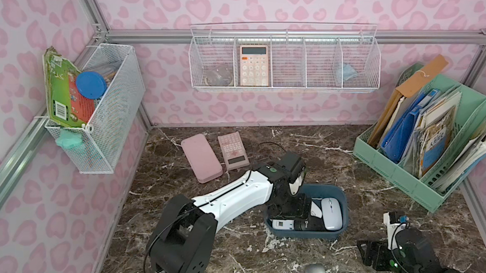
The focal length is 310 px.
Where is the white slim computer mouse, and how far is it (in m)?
(332, 217), 0.952 m
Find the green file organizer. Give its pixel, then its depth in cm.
(427, 147), 94.4 cm
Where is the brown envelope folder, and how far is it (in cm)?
(409, 86), 85.7 cm
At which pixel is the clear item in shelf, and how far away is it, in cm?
(217, 77), 94.9 cm
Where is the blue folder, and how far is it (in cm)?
(392, 146), 101.1 cm
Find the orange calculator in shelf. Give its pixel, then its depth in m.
(254, 59), 0.951 m
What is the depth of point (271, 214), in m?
0.831
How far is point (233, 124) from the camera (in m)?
1.253
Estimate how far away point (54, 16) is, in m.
0.783
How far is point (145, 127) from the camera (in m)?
1.241
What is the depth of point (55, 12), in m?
0.783
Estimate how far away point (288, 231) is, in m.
0.910
